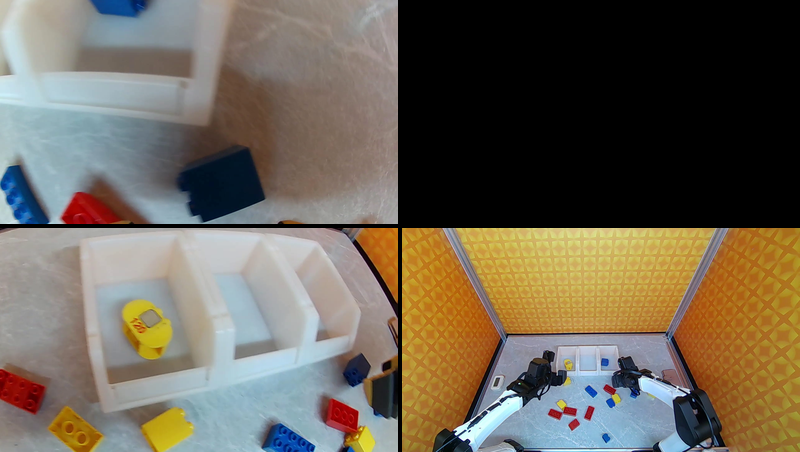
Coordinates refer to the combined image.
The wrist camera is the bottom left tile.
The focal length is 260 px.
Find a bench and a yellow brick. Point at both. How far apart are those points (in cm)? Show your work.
Bench: pixel (13, 298), depth: about 30.6 cm
Yellow brick: pixel (167, 430), depth: about 23.2 cm
Gap across the image: about 25.5 cm
Depth gap = 30.6 - 23.2 = 7.4 cm
Straight-line distance = sqrt(gap across the image^2 + depth gap^2) = sqrt(25.5^2 + 7.4^2) = 26.6 cm
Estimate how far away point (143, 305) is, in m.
0.283
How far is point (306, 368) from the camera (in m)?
0.318
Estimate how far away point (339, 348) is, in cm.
30.0
